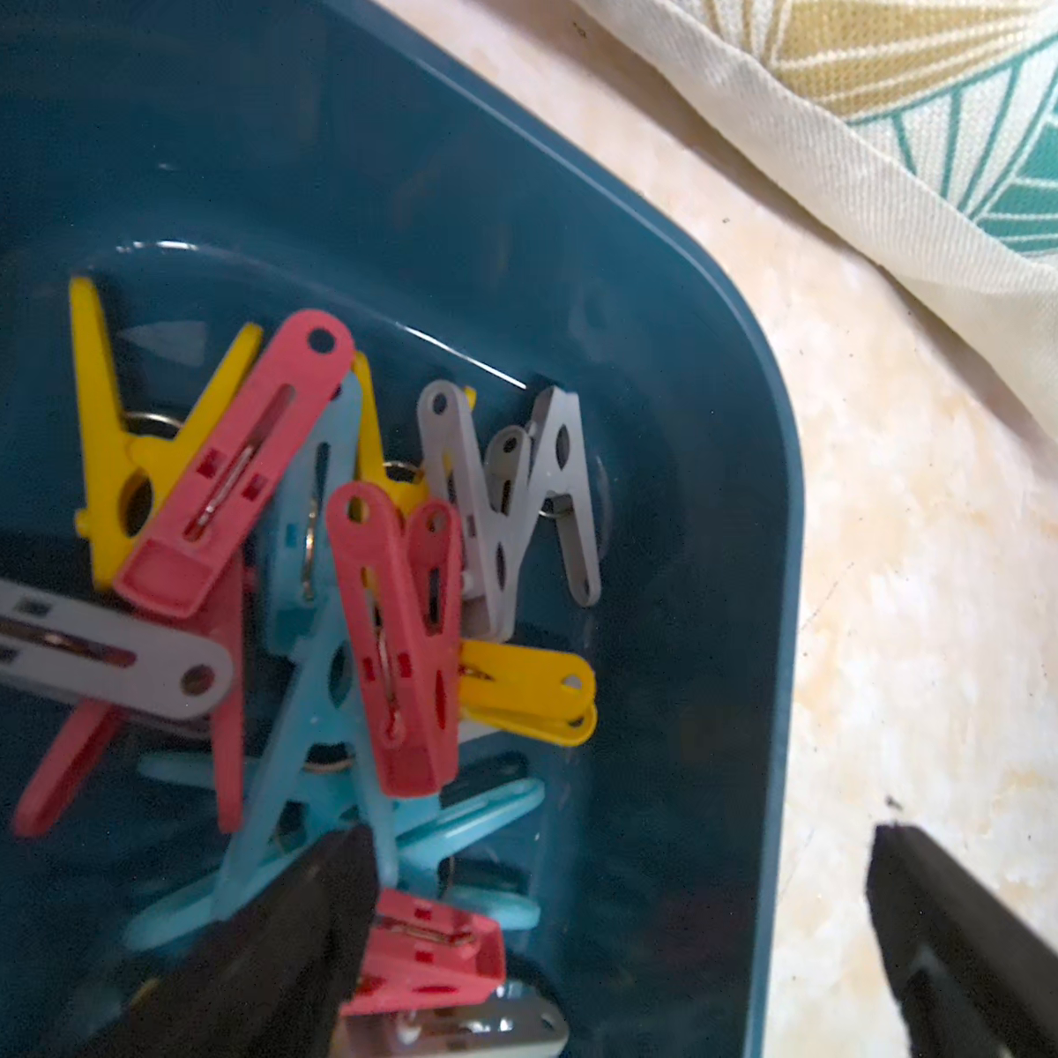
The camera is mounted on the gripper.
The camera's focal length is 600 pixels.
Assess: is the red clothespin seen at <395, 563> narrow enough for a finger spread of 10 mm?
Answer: no
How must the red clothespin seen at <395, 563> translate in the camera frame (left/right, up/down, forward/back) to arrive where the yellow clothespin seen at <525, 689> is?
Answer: right by 21 mm, down by 26 mm, forward by 18 mm
